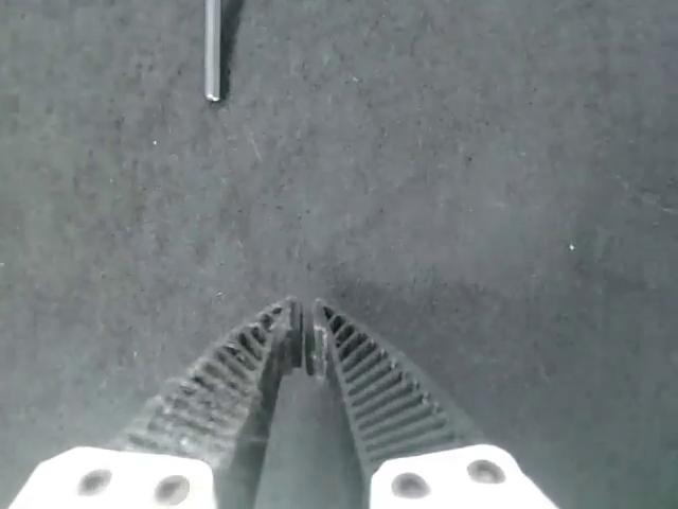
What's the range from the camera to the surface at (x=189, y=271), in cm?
The camera is 14.1cm from the surface at (x=189, y=271).
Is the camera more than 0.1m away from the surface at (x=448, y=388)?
Yes.
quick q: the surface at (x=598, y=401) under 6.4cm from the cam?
No.
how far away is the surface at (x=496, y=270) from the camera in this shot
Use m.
About 0.139m.
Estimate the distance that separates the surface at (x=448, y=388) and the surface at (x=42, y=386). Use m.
My estimate is 0.116m.
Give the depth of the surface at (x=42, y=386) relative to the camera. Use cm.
13.9cm.
